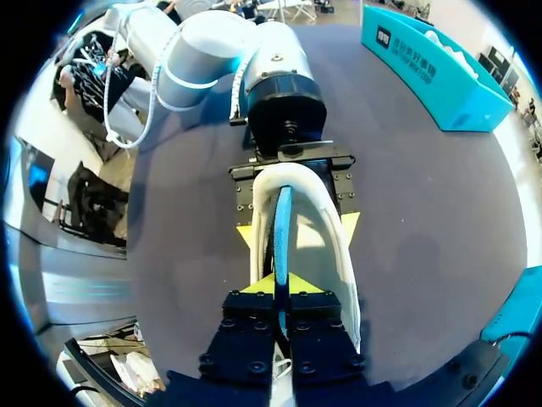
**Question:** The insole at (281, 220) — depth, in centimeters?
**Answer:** 9.7 cm.

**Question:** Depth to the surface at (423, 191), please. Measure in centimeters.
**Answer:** 19.4 cm.

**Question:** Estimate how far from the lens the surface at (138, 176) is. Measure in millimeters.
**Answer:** 282 mm.

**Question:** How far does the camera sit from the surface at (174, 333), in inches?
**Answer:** 7.5 in.

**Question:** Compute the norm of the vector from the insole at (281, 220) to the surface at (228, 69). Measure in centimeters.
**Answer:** 24.6 cm.

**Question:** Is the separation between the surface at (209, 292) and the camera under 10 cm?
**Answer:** No.

